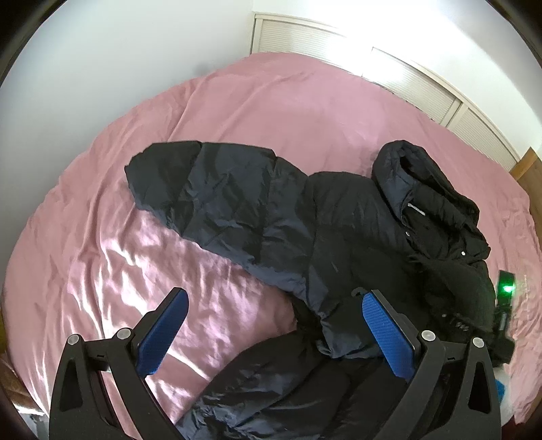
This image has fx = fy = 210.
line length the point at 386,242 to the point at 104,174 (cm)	55.0
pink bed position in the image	271,112
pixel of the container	not visible
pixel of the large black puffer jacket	305,230
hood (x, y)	423,182
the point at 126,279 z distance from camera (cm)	24.8
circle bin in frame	false
